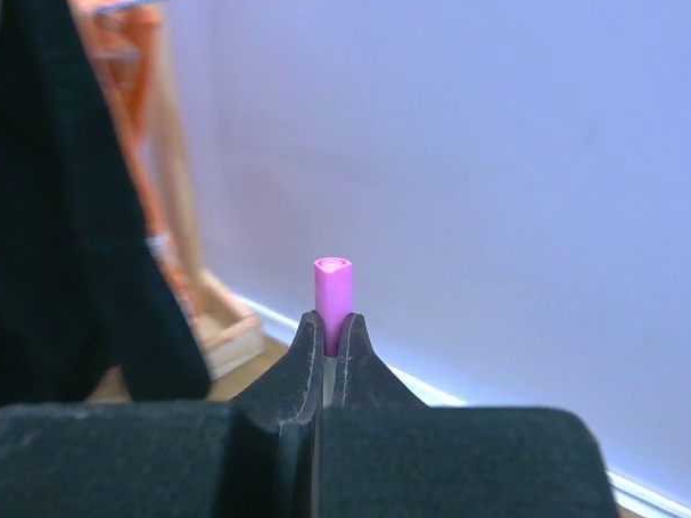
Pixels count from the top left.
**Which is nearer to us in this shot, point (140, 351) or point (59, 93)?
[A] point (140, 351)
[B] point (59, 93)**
[B]

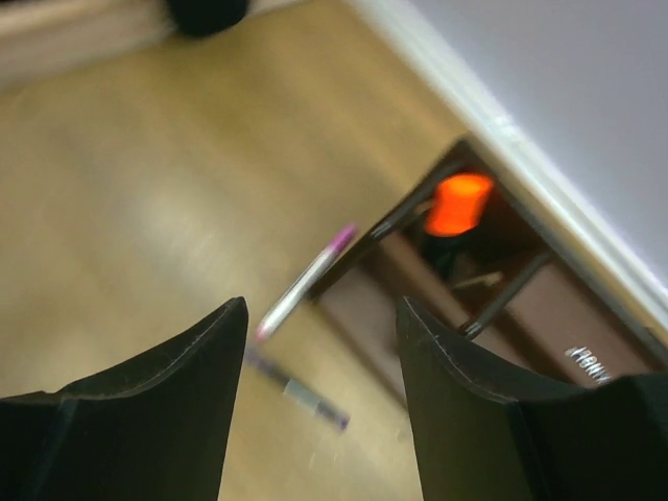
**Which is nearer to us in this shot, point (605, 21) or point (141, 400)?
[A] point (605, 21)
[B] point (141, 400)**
[B]

